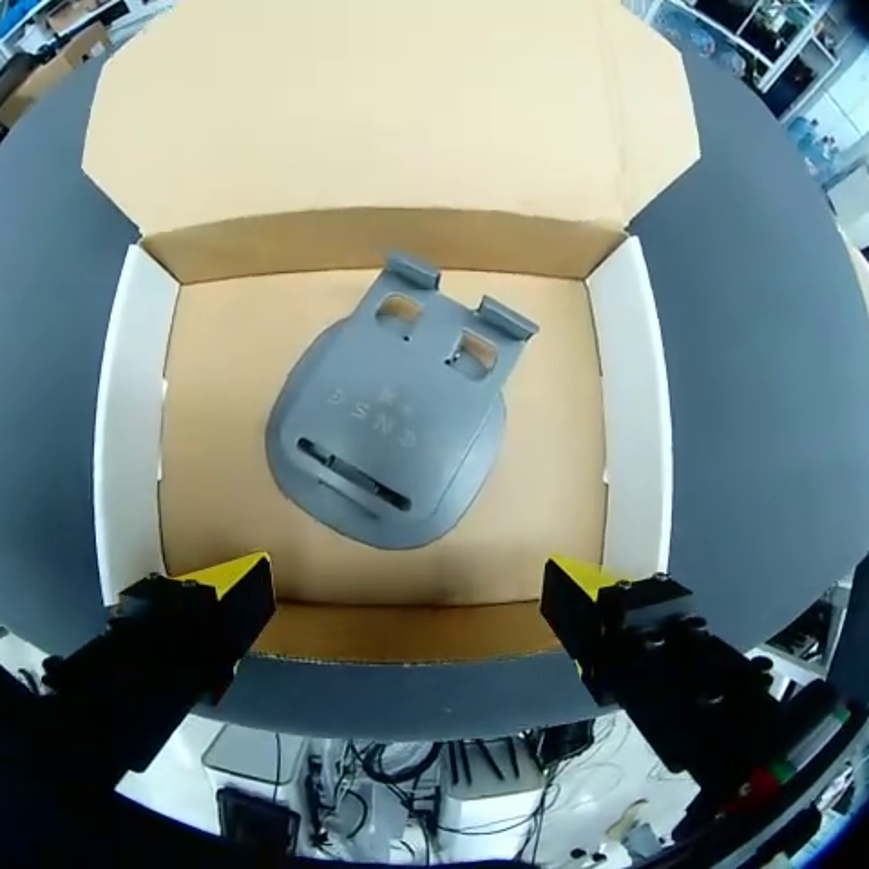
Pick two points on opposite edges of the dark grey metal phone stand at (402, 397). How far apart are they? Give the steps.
Actual span: about 9.2 cm
Edges: (334, 529), (452, 301)
Span in the image = sqrt((452 - 334)^2 + (529 - 301)^2) = 257 px
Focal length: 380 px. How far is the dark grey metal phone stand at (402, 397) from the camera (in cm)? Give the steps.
Distance from the camera = focal length * actual span / span in the image = 380 * 9.2 / 257 = 13.6 cm
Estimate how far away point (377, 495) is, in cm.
12.3
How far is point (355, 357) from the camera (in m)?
0.126
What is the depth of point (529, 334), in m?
0.124
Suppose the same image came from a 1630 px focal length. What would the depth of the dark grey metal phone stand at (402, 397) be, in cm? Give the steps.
Distance from the camera = focal length * actual span / span in the image = 1630 * 9.2 / 257 = 58.4 cm
